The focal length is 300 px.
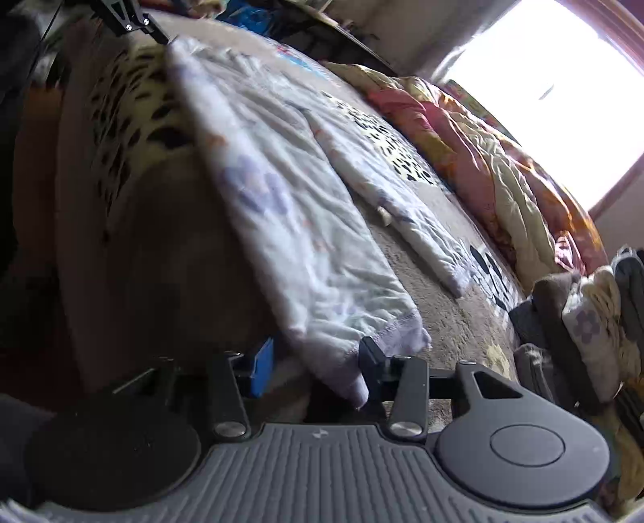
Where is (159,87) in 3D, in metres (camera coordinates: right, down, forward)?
(-0.168, -0.194, 0.239)

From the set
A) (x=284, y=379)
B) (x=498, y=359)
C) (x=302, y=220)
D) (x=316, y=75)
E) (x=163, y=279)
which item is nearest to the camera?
(x=284, y=379)

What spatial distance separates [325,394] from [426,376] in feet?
0.275

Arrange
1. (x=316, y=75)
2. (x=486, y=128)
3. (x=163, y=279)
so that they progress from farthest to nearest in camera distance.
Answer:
1. (x=486, y=128)
2. (x=316, y=75)
3. (x=163, y=279)

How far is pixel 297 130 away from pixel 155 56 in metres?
0.226

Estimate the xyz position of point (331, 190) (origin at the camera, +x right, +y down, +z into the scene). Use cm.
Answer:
(1.1, -7.0, 25.4)

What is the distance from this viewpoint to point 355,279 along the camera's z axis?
0.204 metres

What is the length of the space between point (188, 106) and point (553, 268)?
2.850 feet

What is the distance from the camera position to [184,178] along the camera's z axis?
0.192 metres

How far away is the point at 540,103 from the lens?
50.41 inches

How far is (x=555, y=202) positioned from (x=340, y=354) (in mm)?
1072

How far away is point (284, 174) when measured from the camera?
0.768ft

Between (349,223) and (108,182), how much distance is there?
239mm

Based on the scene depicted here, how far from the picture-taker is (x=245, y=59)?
341 millimetres

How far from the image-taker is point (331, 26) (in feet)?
3.929

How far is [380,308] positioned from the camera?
0.198 m

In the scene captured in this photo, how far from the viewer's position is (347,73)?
102.0cm

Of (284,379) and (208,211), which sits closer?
(284,379)

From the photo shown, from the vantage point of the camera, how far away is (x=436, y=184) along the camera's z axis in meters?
0.685

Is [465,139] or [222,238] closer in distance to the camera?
[222,238]

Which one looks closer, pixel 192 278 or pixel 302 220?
pixel 192 278

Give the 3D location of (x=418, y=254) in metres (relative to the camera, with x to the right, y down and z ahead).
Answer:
(0.111, -0.020, 0.321)

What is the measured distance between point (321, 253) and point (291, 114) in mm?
191
